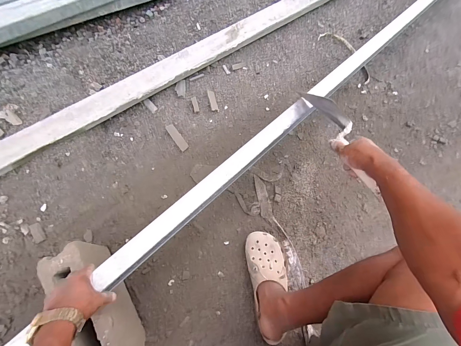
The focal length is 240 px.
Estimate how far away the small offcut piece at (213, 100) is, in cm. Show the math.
Endpoints: (209, 90), (215, 111)
True size ≈ 8.1 cm
Apparent size = √((215 − 209)² + (111 − 90)²) = 22 px
Depth = focal length × true size ÷ apparent size = 240 × 8.1 ÷ 22 = 88.4 cm
